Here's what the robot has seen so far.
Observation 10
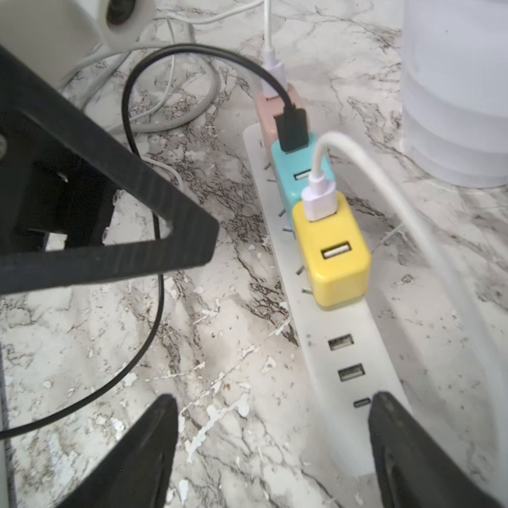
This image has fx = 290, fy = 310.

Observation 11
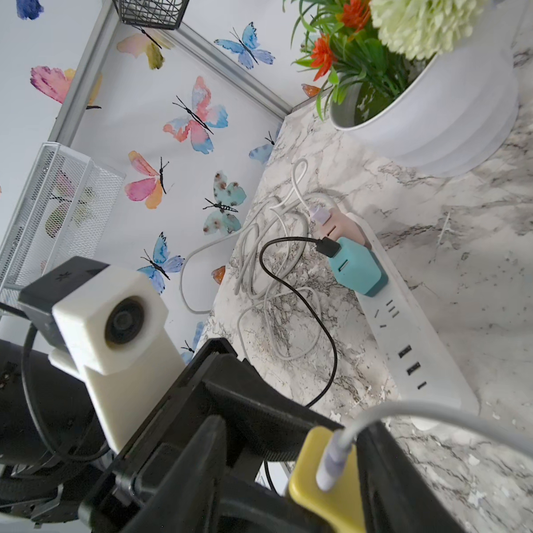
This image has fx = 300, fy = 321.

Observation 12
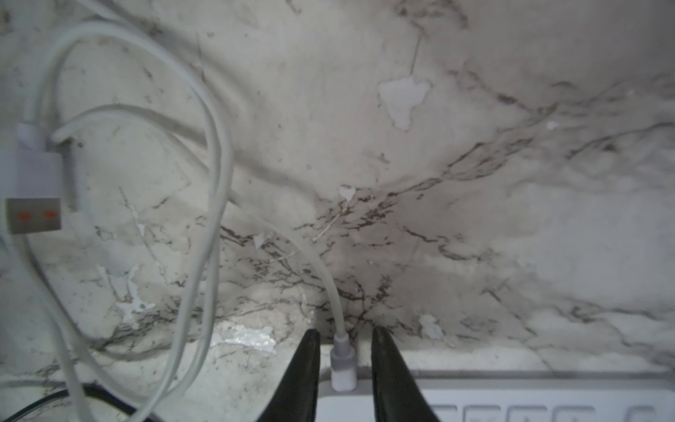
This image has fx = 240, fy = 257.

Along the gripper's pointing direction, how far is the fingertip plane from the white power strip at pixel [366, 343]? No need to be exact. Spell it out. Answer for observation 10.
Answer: five centimetres
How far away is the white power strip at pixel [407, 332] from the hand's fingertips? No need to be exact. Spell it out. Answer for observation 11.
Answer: eighteen centimetres
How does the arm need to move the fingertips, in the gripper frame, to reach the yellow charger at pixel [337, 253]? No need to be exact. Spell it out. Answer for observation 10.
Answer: right: three centimetres, up: three centimetres and forward: five centimetres
